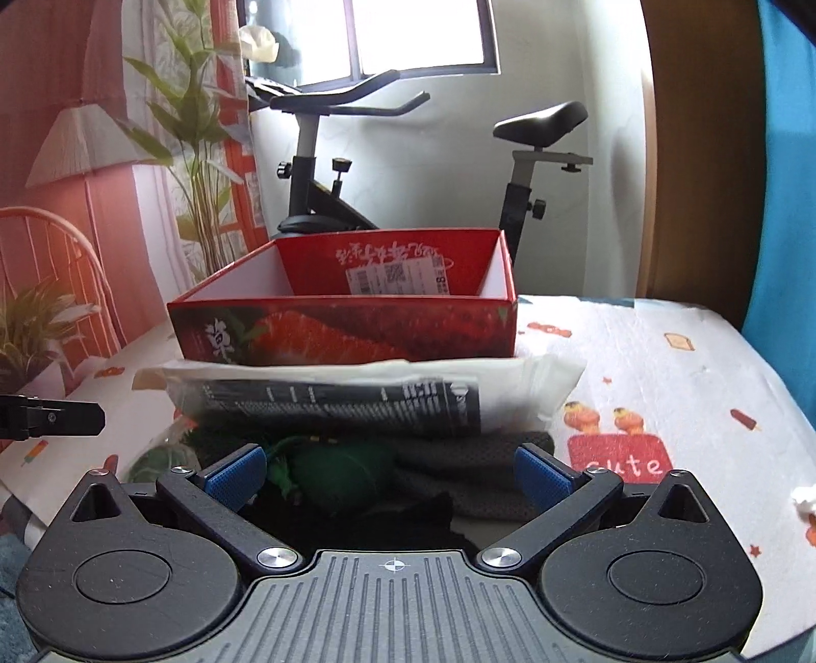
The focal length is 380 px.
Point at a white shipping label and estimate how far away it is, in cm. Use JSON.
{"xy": [414, 275], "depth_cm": 46.5}
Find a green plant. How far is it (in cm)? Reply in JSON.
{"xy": [188, 113], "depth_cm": 58.4}
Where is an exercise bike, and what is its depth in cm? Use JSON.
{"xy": [315, 208], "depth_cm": 98.8}
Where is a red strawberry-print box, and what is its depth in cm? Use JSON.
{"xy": [338, 281], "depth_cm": 49.5}
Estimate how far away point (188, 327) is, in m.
0.312
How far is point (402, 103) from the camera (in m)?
1.019
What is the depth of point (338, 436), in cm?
23.8
